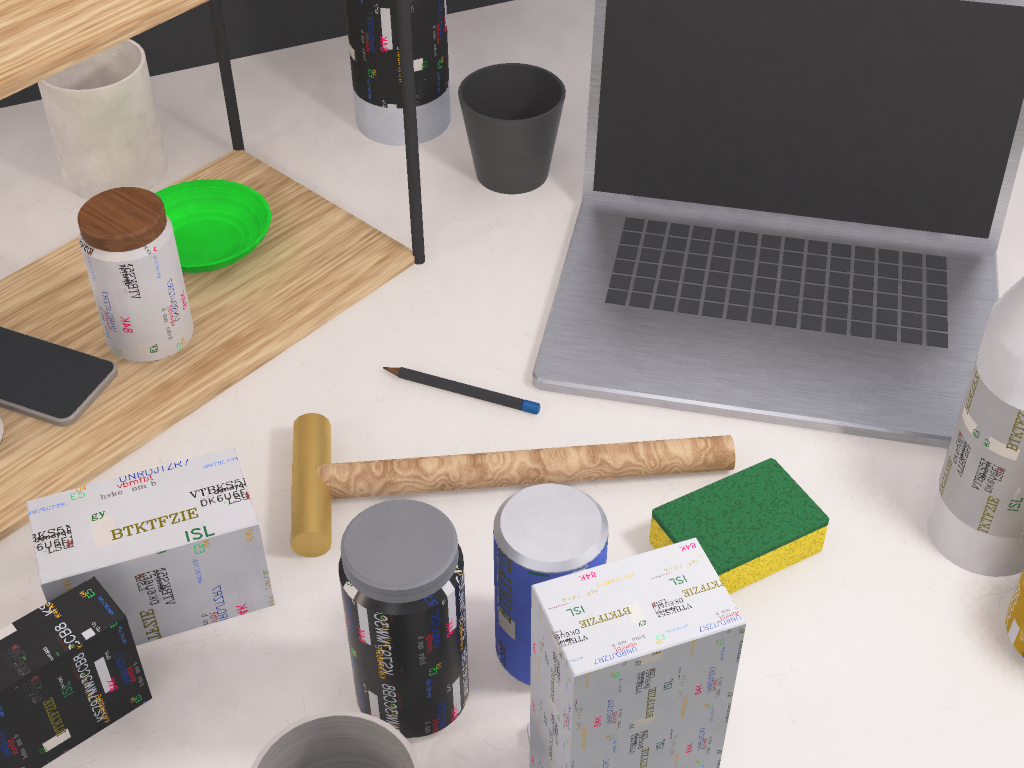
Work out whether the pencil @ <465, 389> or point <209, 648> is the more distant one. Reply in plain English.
the pencil @ <465, 389>

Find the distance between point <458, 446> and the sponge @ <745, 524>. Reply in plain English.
roughly 0.219m

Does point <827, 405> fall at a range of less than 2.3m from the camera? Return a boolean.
True

